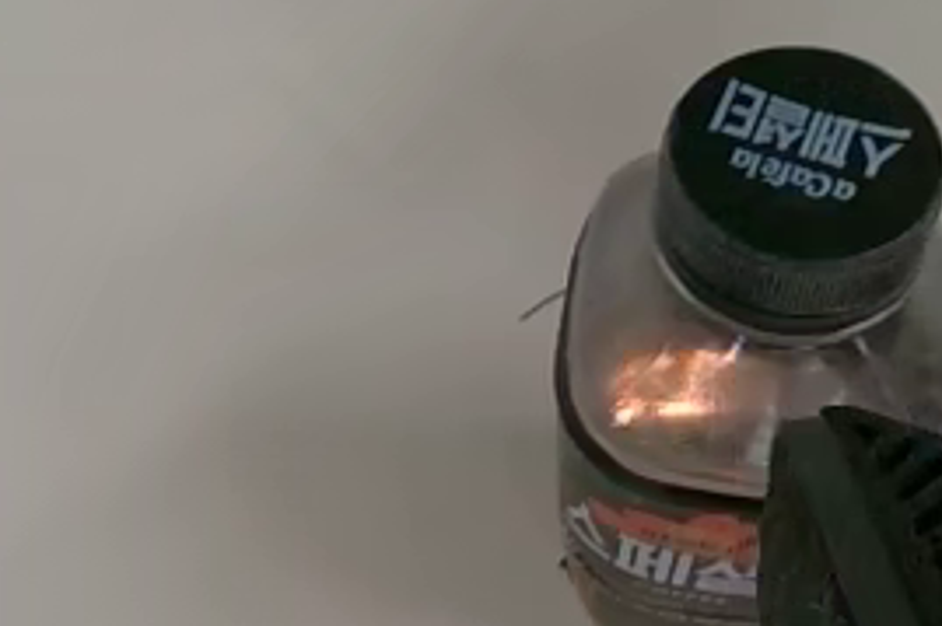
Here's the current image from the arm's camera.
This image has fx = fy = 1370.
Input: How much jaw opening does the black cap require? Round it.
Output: about 0.04 m
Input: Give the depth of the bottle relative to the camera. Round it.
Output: about 0.18 m
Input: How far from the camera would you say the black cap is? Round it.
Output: about 0.19 m
